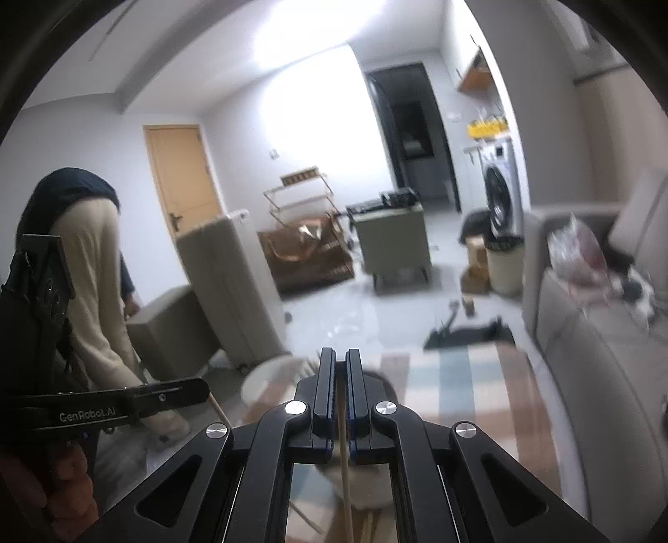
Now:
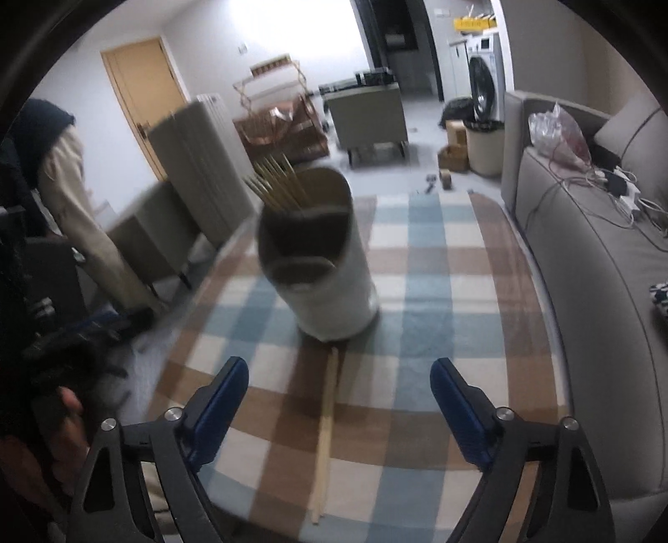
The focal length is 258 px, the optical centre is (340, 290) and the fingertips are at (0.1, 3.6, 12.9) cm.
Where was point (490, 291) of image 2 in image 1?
[513, 452]
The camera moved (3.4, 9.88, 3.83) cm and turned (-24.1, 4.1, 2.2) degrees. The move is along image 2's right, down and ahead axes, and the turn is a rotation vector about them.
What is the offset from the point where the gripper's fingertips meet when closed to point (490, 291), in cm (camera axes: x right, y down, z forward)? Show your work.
Match in image 1: (513, 452)
Lens distortion: too large to triangulate
Depth by eye: about 30.4 cm
Right of the camera: about 20.0 cm
Down from the camera: about 0.2 cm
From the fingertips = (right, down, depth) - fingertips = (20.0, 0.2, 30.4) - (0.1, 3.6, 12.9) = (19.9, -3.4, 17.5) cm
Between the fingers? no
